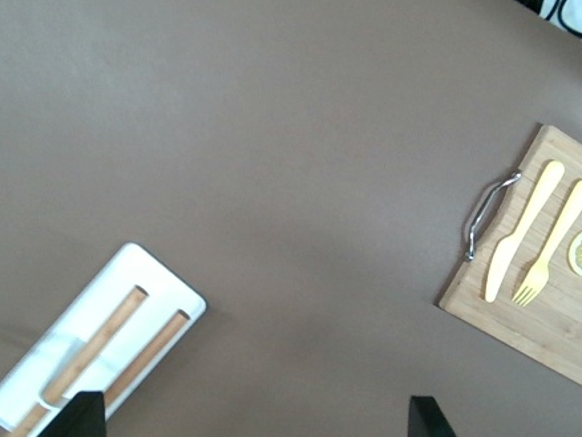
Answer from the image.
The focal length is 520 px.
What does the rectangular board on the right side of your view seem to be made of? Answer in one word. Wood
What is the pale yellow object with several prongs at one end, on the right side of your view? It is a fork.
Determine whether point column 574, row 130 is positioned farther from the camera than the white tray at column 93, row 338. Answer yes or no. yes
Distance from camera to point column 416, row 28: does it exceed 30 centimetres? Answer yes or no. yes
Could you estimate how far point column 352, row 387 is from the camera? A rough figure will do. The camera is 59 centimetres from point column 352, row 387.
Am I right that point column 96, row 253 is closer to the camera than point column 508, row 433, or not? Answer yes or no. yes
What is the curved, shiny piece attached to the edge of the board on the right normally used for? It is a handle used for lifting and carrying the board.
